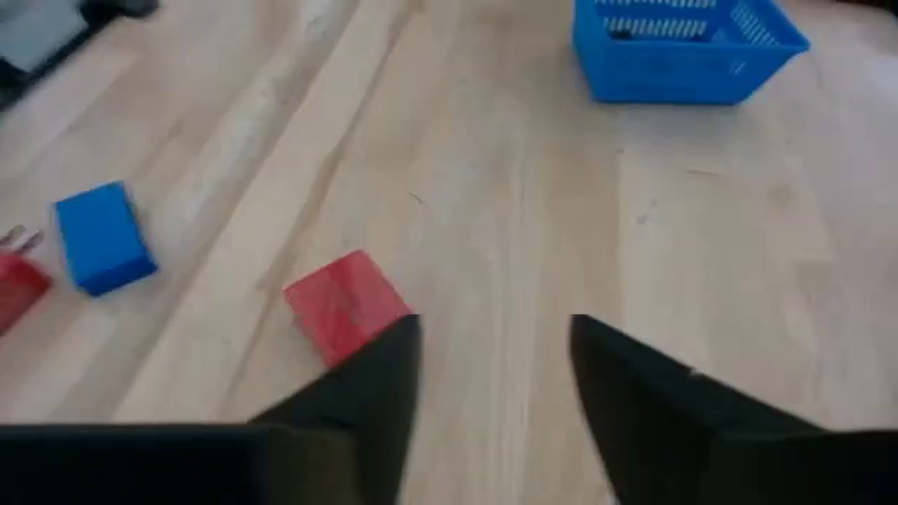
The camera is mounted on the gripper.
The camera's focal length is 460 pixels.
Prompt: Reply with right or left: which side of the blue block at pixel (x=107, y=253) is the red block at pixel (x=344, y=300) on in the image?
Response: right

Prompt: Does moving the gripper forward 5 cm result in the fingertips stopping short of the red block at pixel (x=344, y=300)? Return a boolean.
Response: True

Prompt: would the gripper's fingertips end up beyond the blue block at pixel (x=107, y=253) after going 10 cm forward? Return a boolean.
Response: False

